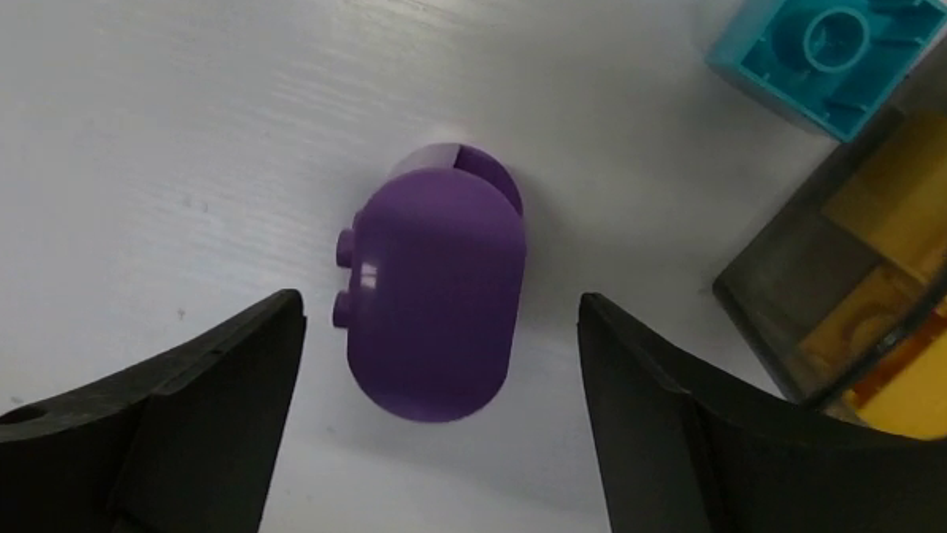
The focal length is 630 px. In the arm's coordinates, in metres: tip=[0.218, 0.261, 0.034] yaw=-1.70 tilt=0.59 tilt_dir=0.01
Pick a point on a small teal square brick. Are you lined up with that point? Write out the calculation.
Small teal square brick: at (835, 26)
Going straight down, the gripper lands at: (438, 307)
Gap right in the image: about 0.084 m
Gap up in the image: about 0.064 m
Image right, in the arm's axes = (cos(yaw), sin(yaw)) = (cos(-1.70), sin(-1.70)) = (-0.129, -0.992)
Image up, in the arm's axes = (-sin(yaw), cos(yaw)) = (0.992, -0.129)
Move = gap right * image right + gap up * image up = 0.084 * (-0.129, -0.992) + 0.064 * (0.992, -0.129) = (0.053, -0.092) m
New position = tip + move = (0.218, 0.261) + (0.053, -0.092) = (0.271, 0.169) m
Distance to move = sqrt(0.053^2 + (-0.092)^2) = 0.106 m
Lined up (within 0.02 m)? 0.106 >= 0.02, so no
